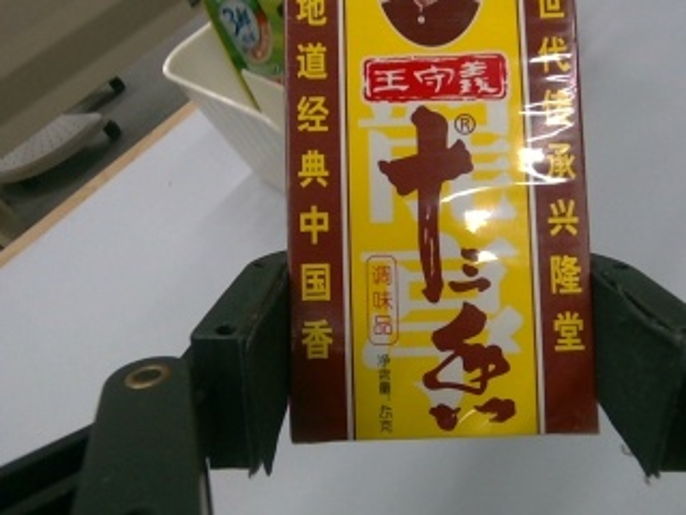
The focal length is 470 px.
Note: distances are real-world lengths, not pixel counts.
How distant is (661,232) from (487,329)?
0.589 feet

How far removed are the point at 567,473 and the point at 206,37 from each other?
29.4 cm

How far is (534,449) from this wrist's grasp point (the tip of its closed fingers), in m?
0.108

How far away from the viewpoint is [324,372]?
0.268 ft

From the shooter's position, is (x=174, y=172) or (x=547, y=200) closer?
(x=547, y=200)

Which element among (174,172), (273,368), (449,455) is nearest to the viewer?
(273,368)

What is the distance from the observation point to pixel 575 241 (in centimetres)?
7.8

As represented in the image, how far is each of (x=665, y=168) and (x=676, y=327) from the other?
8.33 inches

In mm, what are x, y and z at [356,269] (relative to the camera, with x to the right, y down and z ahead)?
(3, 2, 82)

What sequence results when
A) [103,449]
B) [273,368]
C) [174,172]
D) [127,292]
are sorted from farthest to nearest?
[174,172]
[127,292]
[273,368]
[103,449]

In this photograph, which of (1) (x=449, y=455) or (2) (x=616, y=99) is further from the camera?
(2) (x=616, y=99)

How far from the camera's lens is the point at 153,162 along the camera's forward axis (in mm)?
395

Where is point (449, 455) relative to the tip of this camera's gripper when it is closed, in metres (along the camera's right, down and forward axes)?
(0.023, 0.073, 0.074)

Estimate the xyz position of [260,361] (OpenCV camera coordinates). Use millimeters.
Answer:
(-12, 15, 70)

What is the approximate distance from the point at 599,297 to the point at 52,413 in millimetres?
300

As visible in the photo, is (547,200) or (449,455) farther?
(449,455)

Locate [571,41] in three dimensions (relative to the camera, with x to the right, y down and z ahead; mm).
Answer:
(41, -39, 80)

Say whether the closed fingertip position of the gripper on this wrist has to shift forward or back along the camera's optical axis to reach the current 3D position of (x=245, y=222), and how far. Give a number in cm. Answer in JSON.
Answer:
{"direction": "forward", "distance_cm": 20.1}

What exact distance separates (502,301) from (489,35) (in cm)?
4.8

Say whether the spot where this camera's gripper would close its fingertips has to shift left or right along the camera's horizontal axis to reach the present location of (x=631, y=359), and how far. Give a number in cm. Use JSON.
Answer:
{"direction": "right", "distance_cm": 2.4}

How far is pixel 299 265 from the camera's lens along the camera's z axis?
8.3 centimetres

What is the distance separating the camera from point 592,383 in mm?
76

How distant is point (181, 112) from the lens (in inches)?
18.23

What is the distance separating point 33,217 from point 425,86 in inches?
72.11

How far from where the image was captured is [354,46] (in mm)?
84

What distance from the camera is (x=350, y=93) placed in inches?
3.28

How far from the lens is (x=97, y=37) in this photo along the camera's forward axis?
1.231 meters
